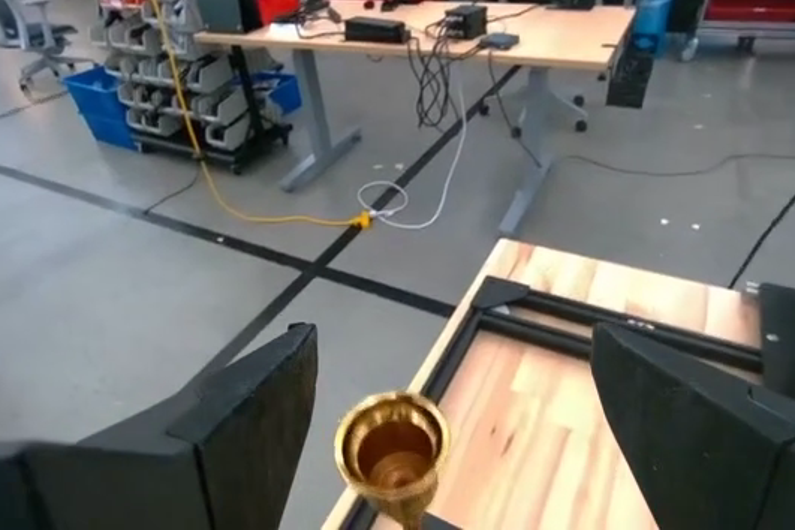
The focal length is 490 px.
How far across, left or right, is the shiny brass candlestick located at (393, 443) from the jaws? 1.7 centimeters to the left.
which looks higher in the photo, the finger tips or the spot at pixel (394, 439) The finger tips.
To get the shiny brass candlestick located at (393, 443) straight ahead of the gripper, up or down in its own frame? Down.
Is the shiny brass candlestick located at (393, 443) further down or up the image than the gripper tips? Down.
